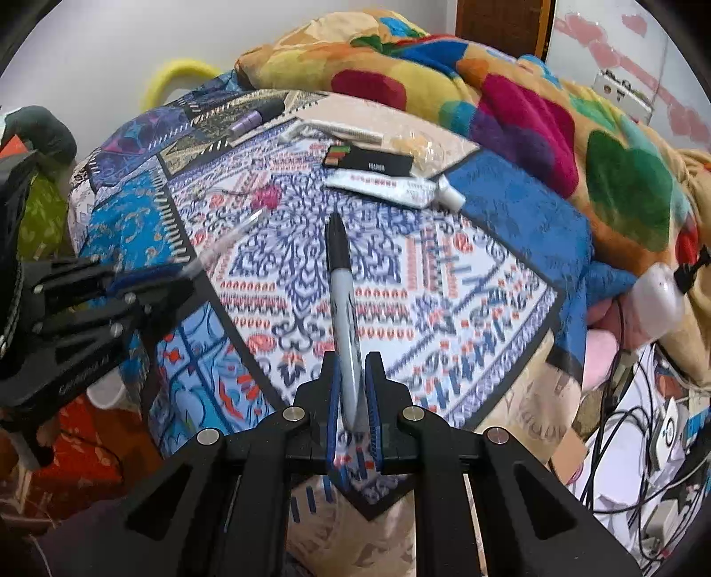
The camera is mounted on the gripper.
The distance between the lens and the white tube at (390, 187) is 18.7 centimetres.
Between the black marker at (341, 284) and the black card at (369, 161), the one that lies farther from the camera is the black card.
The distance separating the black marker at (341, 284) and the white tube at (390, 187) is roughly 9.2 centimetres.
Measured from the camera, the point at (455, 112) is 27.0 centimetres away.
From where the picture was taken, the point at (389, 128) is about 24.5 centimetres away.
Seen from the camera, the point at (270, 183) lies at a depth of 21.1 centimetres.
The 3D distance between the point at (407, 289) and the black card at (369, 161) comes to 11.9 centimetres.
